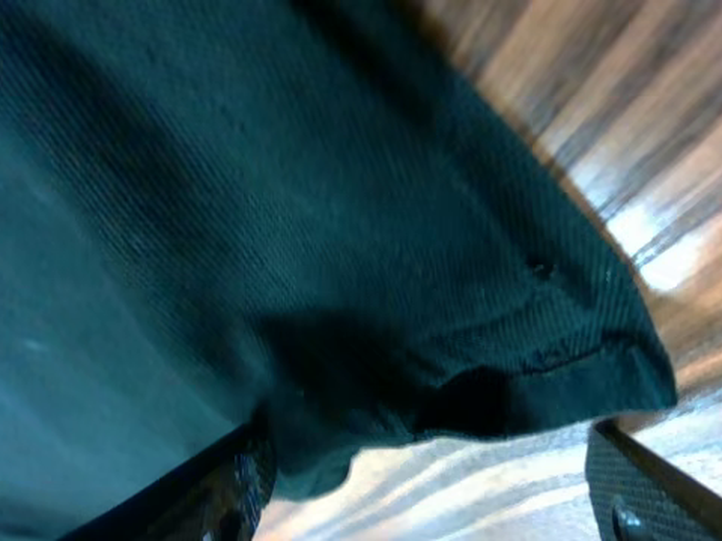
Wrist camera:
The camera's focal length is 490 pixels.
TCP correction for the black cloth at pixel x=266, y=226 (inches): left by 1.0; up by 1.8
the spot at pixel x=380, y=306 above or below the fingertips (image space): above
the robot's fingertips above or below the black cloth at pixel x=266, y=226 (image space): below
